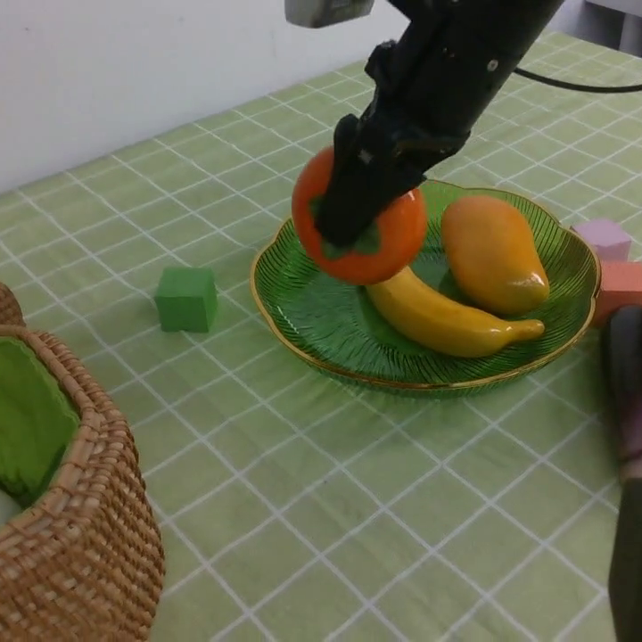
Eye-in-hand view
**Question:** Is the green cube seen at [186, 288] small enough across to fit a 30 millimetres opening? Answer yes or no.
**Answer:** No.

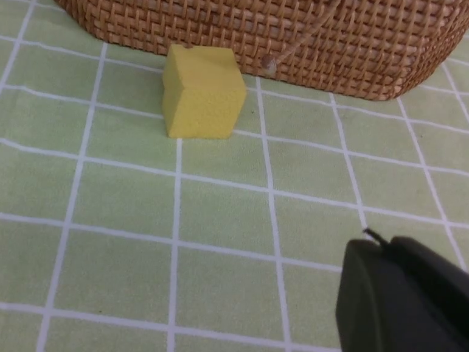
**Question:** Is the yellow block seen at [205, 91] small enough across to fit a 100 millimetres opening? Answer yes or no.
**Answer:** Yes.

